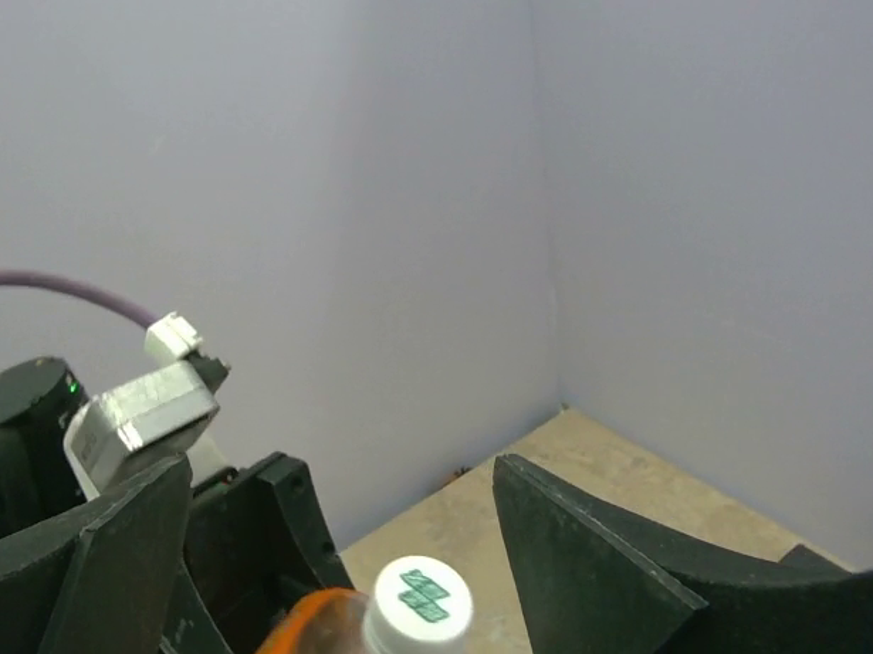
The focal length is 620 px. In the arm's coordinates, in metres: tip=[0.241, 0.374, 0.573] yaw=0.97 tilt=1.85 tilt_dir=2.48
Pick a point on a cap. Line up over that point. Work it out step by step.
Cap: at (420, 602)
Going straight down, the gripper lands at: (390, 633)
Offset right in the picture ≈ 0.009 m
Offset up in the picture ≈ 0.010 m
Picture right, in the arm's axes = (cos(yaw), sin(yaw)) = (cos(0.97), sin(0.97)) = (0.565, 0.825)
Picture up, in the arm's axes = (-sin(yaw), cos(yaw)) = (-0.825, 0.565)
Move = offset right · picture right + offset up · picture up = 0.009 · (0.565, 0.825) + 0.010 · (-0.825, 0.565) = (-0.003, 0.013) m
Target = tip + move = (0.241, 0.374) + (-0.003, 0.013) = (0.238, 0.387) m
Length of the move = √((-0.003)² + 0.013²) = 0.013 m
Lined up before the move (within 0.02 m)? 0.013 < 0.02, so yes
